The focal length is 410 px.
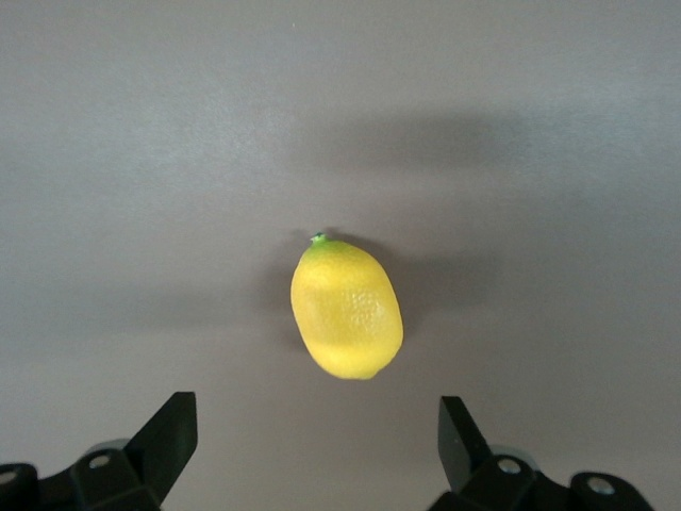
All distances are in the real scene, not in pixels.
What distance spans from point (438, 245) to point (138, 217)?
20.0 cm

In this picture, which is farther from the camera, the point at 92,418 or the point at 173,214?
the point at 92,418

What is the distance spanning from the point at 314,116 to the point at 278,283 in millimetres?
112

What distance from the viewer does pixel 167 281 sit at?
0.282m

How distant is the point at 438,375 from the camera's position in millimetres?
304

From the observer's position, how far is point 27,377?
11.80 inches

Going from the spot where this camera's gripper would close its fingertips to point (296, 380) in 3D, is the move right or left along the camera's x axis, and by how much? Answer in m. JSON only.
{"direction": "left", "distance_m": 0.025}

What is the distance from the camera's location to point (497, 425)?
31.7cm

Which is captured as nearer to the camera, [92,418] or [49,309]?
[49,309]

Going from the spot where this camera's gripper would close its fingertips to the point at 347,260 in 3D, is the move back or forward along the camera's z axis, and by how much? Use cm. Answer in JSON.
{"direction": "forward", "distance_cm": 7.6}

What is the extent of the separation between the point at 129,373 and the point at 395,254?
0.694 ft

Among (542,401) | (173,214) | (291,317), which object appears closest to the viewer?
(173,214)

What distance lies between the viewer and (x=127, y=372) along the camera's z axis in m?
0.300

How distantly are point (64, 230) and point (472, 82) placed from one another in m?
0.280

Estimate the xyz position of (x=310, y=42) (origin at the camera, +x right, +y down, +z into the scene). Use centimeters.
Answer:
(-2.0, -13.0, 24.4)

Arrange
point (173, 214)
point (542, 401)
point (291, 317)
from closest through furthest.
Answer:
point (173, 214) → point (291, 317) → point (542, 401)

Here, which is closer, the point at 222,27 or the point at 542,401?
the point at 222,27

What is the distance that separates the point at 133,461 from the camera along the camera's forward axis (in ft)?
0.379

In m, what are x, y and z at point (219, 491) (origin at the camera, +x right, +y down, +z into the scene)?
(-0.100, 0.186, 0.329)

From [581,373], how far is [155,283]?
31.5cm

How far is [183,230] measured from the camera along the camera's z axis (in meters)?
0.273

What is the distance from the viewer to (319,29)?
0.796 ft

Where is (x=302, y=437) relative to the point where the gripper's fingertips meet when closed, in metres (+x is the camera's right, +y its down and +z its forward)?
(-0.021, 0.074, 0.152)

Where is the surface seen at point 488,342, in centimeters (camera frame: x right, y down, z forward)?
(10.5, 5.9, 29.8)

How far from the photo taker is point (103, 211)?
0.882 feet

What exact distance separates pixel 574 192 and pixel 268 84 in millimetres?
208

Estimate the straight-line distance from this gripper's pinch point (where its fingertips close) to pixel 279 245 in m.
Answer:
0.138
